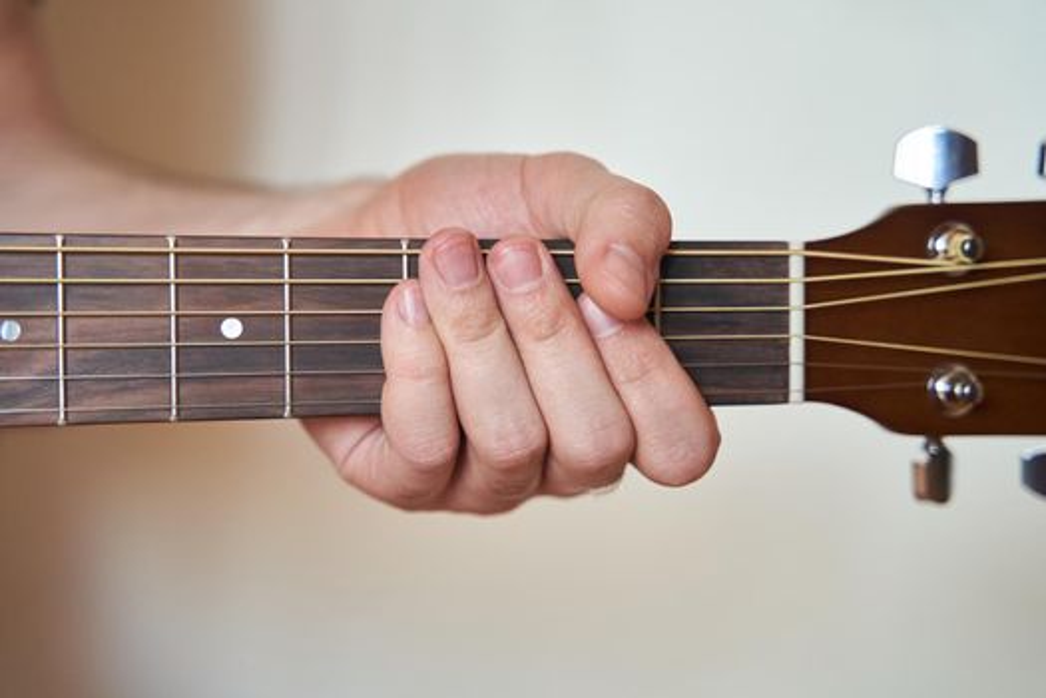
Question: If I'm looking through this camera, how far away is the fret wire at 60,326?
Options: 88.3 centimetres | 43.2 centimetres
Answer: 43.2 centimetres

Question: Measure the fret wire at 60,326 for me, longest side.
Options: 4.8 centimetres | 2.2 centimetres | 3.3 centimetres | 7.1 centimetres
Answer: 4.8 centimetres

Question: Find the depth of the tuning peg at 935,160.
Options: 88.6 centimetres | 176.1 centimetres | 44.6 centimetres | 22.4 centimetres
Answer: 44.6 centimetres

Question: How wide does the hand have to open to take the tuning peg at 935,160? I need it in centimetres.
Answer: 2.2 centimetres

